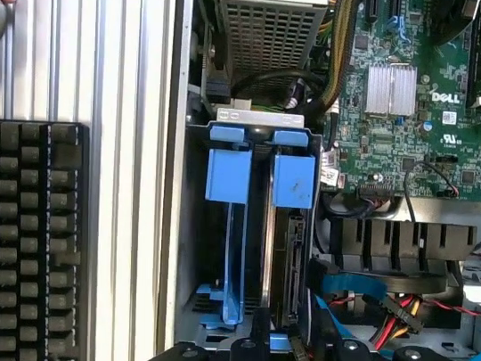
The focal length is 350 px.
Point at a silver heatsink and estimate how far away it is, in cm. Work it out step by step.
Position in the image: (392, 83)
Edges: (366, 88), (416, 91)
Size in the image = √((416 − 366)² + (91 − 88)²) = 50 px
Actual size ≈ 4.5 cm
Distance from the camera = focal length × actual size / size in the image = 350 × 4.5 / 50 = 31.5 cm
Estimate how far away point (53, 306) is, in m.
0.30
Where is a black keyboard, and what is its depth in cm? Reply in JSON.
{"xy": [33, 162], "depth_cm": 29.4}
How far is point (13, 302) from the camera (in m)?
0.30
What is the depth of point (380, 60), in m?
0.32
